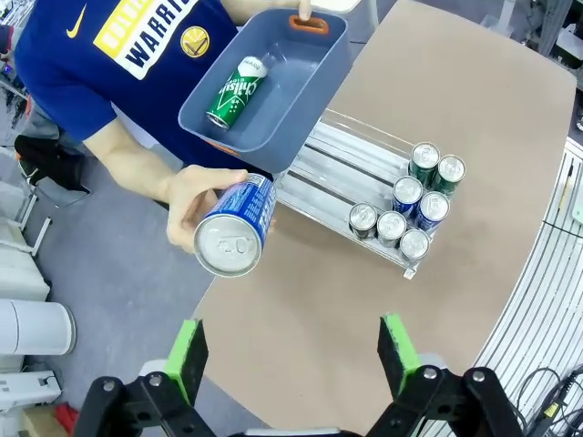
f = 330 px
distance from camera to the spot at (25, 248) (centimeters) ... 211
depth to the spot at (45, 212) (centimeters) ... 229
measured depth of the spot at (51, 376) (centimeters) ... 185
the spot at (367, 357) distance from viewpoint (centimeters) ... 63
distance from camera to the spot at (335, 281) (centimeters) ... 69
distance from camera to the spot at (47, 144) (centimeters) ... 168
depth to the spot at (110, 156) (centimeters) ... 51
